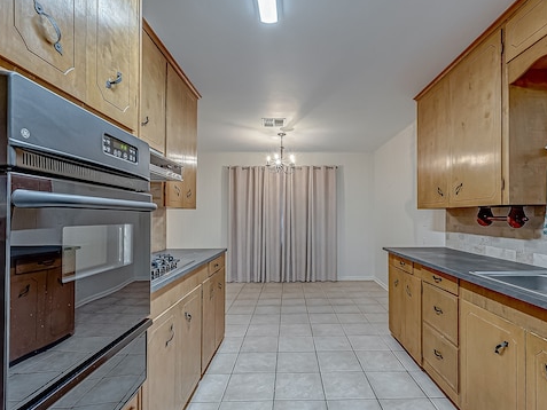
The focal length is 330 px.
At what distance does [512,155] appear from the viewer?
196cm

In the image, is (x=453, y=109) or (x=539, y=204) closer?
(x=539, y=204)

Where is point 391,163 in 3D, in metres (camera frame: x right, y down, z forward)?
(1.93, -0.67, 5.20)

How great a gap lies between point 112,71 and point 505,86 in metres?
2.20

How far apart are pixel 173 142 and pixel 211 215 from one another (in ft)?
12.4

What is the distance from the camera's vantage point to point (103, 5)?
1137 mm

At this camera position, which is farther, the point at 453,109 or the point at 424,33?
the point at 453,109

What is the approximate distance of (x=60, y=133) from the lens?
0.81m

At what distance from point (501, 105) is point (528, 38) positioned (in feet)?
1.27

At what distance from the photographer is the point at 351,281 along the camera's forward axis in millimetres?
6072

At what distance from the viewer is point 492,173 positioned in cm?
210

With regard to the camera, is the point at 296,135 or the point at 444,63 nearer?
the point at 444,63

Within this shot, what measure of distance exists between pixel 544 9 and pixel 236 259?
536cm

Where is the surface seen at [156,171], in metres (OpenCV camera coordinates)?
(-0.68, -0.20, 1.98)

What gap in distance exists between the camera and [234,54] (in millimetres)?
2541

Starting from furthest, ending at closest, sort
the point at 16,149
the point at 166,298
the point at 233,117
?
the point at 233,117 > the point at 166,298 > the point at 16,149

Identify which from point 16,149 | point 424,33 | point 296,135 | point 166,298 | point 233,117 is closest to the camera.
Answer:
point 16,149

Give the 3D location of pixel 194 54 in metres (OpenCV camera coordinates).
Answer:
(-0.59, -1.14, 2.56)

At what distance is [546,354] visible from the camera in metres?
1.26

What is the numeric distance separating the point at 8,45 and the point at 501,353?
7.13 ft

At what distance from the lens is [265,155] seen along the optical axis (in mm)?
6231

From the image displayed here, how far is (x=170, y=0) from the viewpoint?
6.43 ft

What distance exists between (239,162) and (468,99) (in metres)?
4.45
